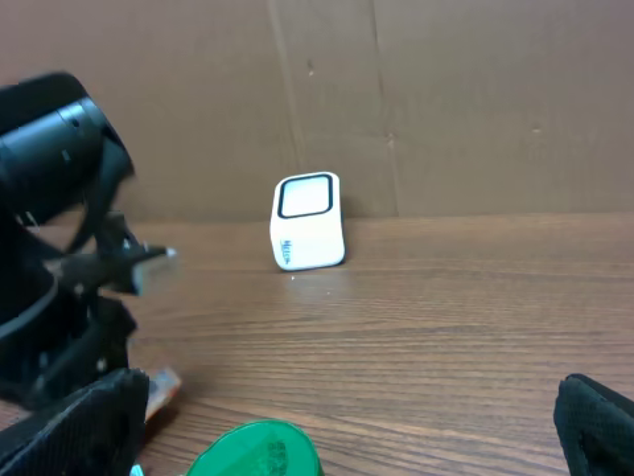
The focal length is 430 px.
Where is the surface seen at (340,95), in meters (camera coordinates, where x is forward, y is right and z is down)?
(0.596, 0.034, -0.198)

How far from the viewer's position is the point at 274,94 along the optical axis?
2.081ft

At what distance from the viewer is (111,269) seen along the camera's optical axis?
295 millimetres

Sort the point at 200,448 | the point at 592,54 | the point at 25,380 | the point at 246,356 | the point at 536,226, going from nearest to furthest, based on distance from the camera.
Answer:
1. the point at 25,380
2. the point at 200,448
3. the point at 246,356
4. the point at 592,54
5. the point at 536,226

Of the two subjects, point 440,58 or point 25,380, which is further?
point 440,58

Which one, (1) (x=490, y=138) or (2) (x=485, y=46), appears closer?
(2) (x=485, y=46)

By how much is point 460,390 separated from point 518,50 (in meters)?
0.399

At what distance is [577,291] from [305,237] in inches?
11.87

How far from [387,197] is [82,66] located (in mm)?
564

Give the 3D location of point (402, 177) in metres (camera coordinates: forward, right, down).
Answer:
(0.616, 0.125, -0.087)

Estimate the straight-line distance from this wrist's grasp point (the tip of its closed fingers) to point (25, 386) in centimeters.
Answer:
22.7

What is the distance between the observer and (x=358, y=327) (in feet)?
1.377

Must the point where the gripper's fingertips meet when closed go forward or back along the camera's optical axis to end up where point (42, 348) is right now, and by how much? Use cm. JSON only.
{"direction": "forward", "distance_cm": 15.7}

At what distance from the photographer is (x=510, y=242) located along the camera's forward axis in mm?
508

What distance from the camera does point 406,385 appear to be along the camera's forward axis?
0.339 m

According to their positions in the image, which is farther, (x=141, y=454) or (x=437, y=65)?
(x=437, y=65)

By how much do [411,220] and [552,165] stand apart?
20.3 cm

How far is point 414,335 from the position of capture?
392mm

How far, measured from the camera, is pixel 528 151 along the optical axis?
53.2 cm

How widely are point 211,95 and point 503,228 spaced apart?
476 mm

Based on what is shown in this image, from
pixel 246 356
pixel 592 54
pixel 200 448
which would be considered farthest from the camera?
pixel 592 54

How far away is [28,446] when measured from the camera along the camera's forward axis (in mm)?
66

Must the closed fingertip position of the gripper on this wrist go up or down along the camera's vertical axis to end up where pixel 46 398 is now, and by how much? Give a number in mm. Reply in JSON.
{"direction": "down", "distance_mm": 52}

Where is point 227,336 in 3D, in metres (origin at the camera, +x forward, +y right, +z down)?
(0.451, -0.091, 0.101)

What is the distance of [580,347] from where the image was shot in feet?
1.096

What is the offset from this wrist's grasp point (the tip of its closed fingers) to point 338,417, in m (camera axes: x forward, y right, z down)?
(0.231, 0.009, 0.102)

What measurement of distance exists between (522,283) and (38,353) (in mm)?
408
